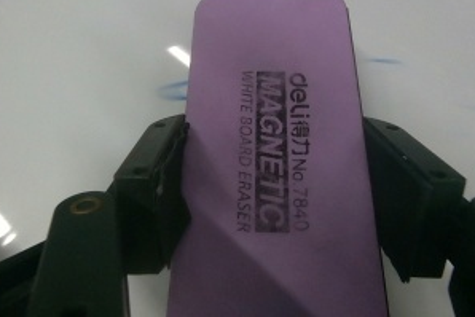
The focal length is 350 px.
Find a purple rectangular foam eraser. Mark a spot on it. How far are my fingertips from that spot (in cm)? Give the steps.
Where the fingertips would meet: at (264, 145), depth: about 11.2 cm
Purple rectangular foam eraser: at (278, 257), depth: about 7.5 cm
Ahead = object depth - fingertip depth = 7.5 - 11.2 = -3.7 cm
Right of the fingertips: about 0.0 cm
Down from the fingertips: about 2.2 cm
Straight-line distance = sqrt(ahead^2 + right^2 + down^2) = sqrt((-3.7)^2 + 0.0^2 + 2.2^2) = 4.3 cm
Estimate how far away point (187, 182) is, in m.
0.083
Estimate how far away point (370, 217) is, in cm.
7.7
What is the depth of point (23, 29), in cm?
15.0
